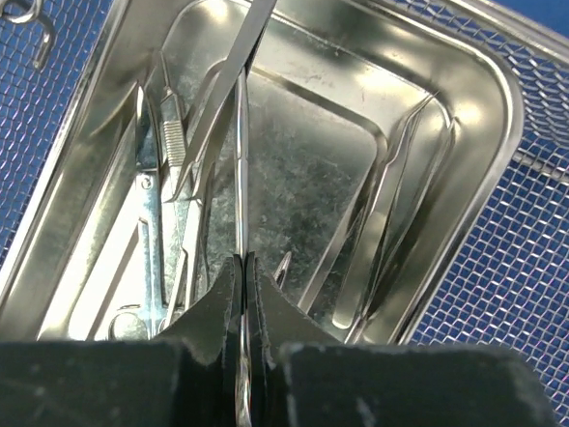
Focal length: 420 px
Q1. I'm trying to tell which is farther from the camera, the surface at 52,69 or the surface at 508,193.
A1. The surface at 508,193.

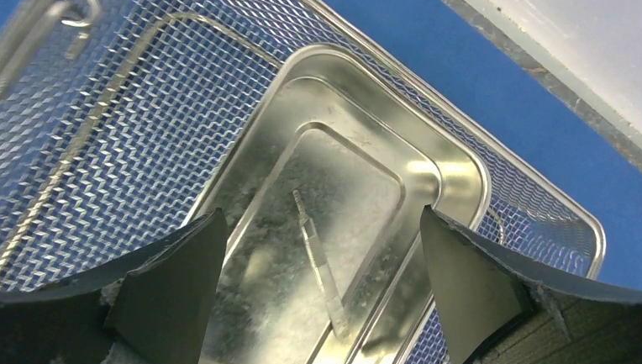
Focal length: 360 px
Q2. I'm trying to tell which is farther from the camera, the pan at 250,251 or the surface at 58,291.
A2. The pan at 250,251.

